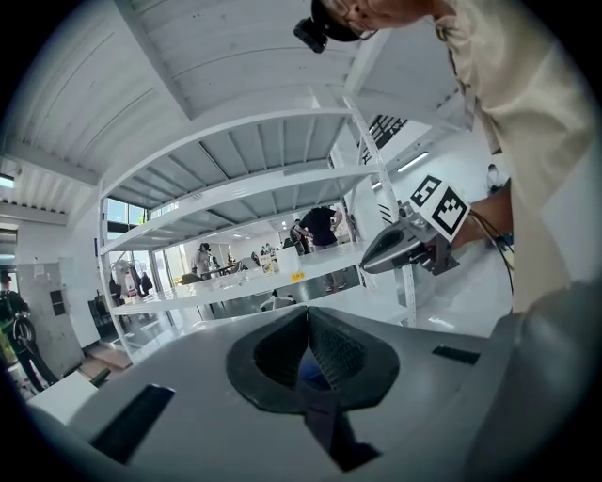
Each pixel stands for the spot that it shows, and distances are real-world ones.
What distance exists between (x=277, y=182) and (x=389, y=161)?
4.250 meters

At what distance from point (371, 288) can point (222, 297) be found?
1117 mm

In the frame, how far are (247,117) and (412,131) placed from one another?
3784mm

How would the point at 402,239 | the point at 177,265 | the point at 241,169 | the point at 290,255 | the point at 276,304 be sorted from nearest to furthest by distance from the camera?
1. the point at 402,239
2. the point at 290,255
3. the point at 241,169
4. the point at 276,304
5. the point at 177,265

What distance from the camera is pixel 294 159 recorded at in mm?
1161

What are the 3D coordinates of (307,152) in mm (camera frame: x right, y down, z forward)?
(33, -726, 1084)

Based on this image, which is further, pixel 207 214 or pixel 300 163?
pixel 300 163

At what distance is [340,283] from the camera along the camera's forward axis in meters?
2.102

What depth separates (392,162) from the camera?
3462 millimetres

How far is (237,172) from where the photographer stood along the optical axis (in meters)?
1.093

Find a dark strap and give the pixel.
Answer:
(324, 414)

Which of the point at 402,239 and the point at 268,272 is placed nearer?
the point at 402,239

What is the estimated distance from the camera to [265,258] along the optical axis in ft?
2.082

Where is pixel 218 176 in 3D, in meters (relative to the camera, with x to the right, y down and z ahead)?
(-0.714, -0.531, 1.038)

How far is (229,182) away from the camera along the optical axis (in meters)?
1.149

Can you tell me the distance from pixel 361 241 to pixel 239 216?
1009 millimetres

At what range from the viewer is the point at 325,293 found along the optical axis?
7.107 feet

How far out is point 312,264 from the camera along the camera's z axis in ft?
2.151
